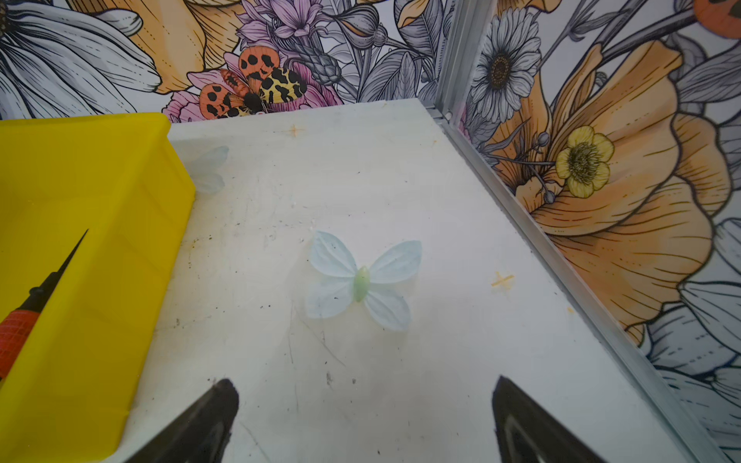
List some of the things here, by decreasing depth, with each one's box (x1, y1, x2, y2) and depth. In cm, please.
translucent butterfly: [184, 146, 229, 194], 30.0 cm
translucent butterfly: [306, 231, 422, 331], 22.1 cm

